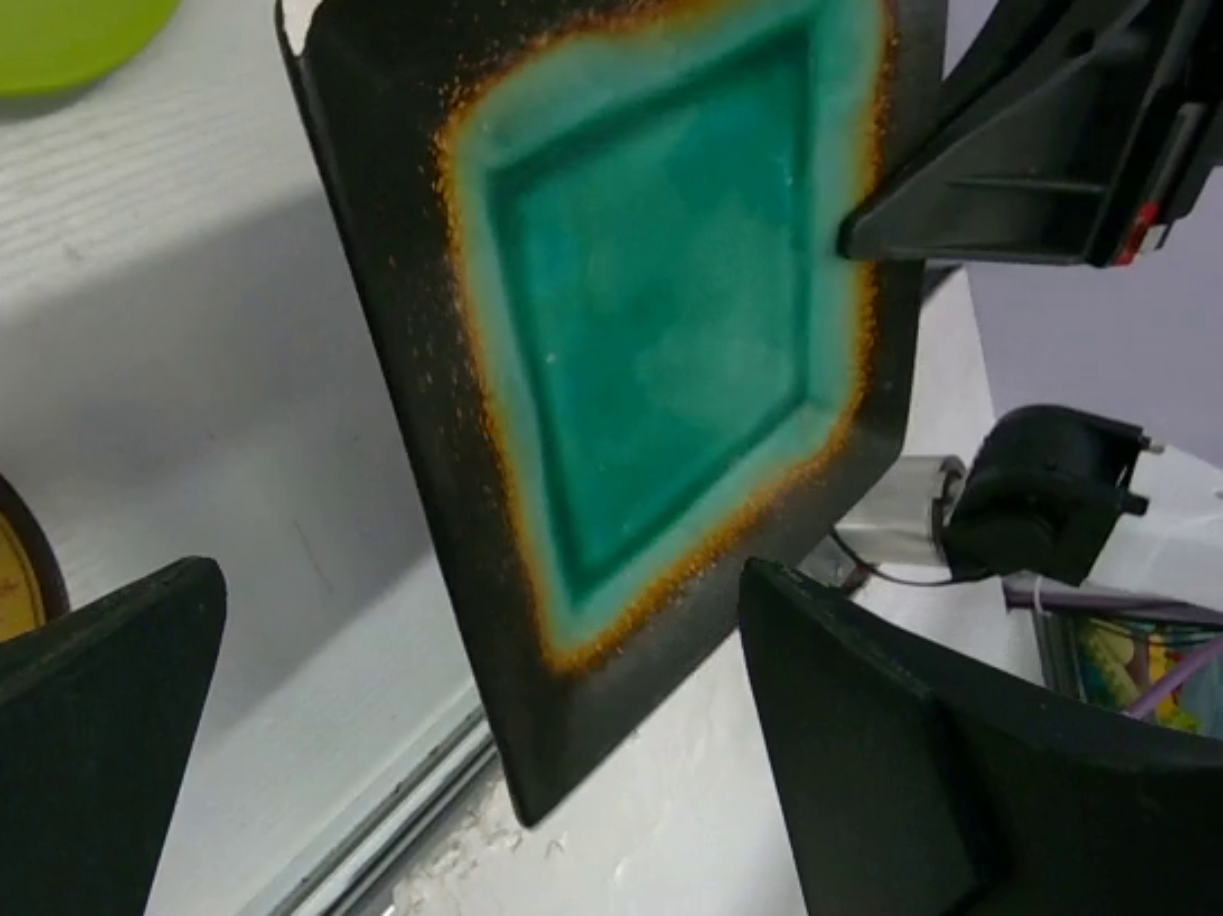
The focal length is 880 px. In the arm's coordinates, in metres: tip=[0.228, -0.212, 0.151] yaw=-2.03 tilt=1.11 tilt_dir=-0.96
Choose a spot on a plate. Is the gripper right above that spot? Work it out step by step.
Plate: pixel (686, 314)
Going straight down, the gripper lands at: (133, 547)
Error right in the image: about 0.087 m
Error up in the image: about 0.060 m
Image right, in the arm's axes = (cos(yaw), sin(yaw)) = (cos(-2.03), sin(-2.03)) = (-0.443, -0.896)
Image up, in the arm's axes = (-sin(yaw), cos(yaw)) = (0.896, -0.443)
Move = error right * image right + error up * image up = 0.087 * (-0.443, -0.896) + 0.060 * (0.896, -0.443) = (0.015, -0.105) m
Goal = tip + move = (0.228, -0.212) + (0.015, -0.105) = (0.243, -0.317) m
Length of the move = sqrt(0.015^2 + (-0.105)^2) = 0.106 m
Lined up (within 0.02 m)? 0.106 >= 0.02, so no
